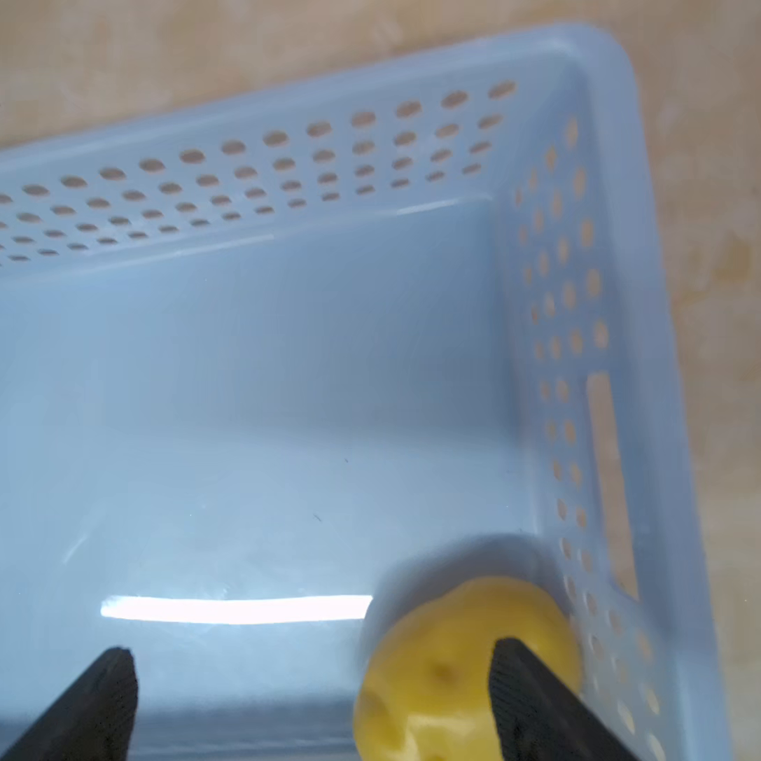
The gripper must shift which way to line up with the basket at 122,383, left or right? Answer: left
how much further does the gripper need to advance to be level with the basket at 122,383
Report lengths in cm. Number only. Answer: 15.0
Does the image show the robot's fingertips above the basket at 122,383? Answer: no
